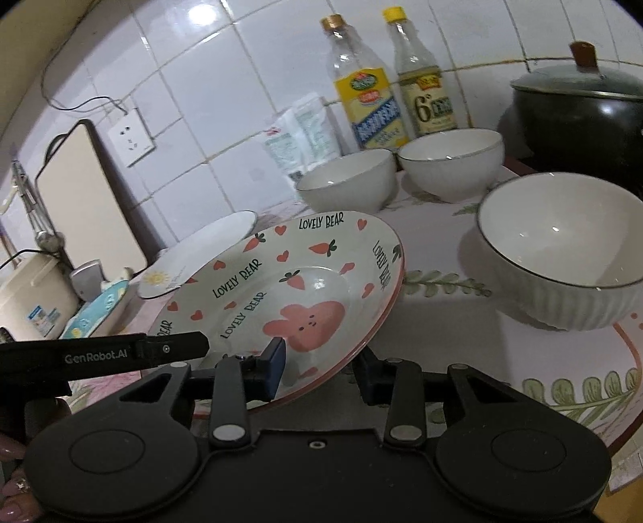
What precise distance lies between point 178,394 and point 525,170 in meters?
0.387

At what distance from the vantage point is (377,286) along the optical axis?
0.544 ft

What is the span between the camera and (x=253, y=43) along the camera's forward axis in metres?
0.359

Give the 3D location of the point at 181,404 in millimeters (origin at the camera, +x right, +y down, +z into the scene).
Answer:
(-37, 35, 72)

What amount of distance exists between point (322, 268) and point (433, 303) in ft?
0.275

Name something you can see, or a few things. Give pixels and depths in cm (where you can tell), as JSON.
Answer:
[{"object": "cutting board", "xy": [88, 193], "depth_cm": 48.2}, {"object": "dark lidded pot", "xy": [578, 116]}]

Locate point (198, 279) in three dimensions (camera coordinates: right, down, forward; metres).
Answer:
(-0.095, 0.001, 0.230)

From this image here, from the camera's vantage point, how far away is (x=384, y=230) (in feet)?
0.592

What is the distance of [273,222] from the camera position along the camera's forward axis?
45.0cm

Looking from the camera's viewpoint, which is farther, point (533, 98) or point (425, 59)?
point (425, 59)

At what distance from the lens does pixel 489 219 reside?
150 millimetres

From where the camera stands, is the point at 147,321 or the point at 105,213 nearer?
the point at 147,321

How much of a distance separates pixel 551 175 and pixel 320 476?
21.6cm

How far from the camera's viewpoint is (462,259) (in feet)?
0.703

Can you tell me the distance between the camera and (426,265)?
0.227m

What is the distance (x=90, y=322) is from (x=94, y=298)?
17.8cm

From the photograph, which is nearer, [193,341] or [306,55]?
[193,341]

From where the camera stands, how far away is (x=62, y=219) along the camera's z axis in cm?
51.9
